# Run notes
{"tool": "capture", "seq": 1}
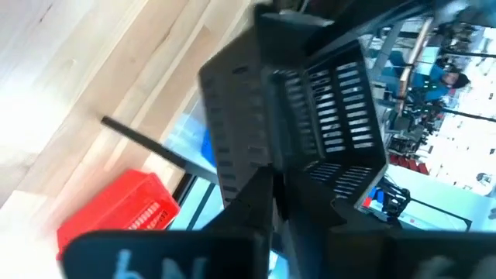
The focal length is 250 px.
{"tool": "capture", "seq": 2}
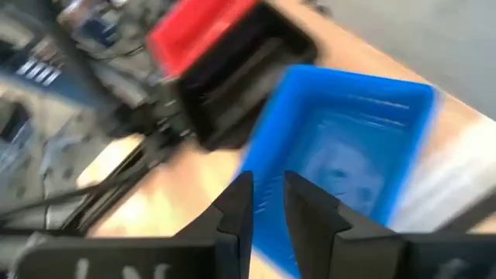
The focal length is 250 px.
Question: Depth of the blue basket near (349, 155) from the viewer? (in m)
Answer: About 0.229 meters.

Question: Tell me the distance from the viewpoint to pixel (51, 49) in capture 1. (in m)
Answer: Pixel (51, 49) in capture 1 sits about 0.281 meters away.

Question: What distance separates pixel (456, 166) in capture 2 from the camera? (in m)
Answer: Maybe 0.187 meters.

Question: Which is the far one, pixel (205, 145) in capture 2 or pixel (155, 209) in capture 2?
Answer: I think pixel (155, 209) in capture 2.

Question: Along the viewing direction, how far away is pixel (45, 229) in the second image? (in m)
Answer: Depth: 0.597 meters.

